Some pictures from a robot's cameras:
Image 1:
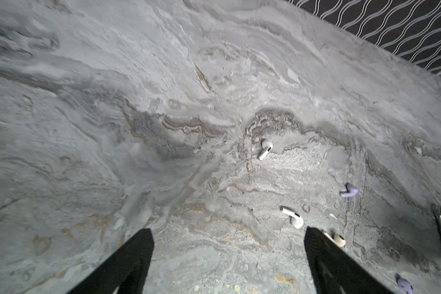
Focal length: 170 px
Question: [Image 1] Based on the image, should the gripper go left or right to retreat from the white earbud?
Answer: left

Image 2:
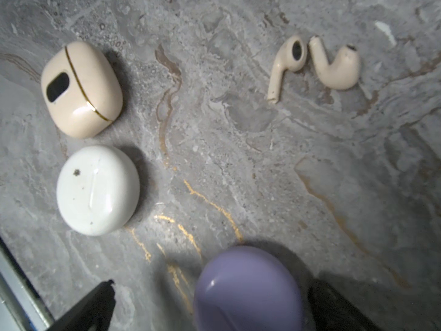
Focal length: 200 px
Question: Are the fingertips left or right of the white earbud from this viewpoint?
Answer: left

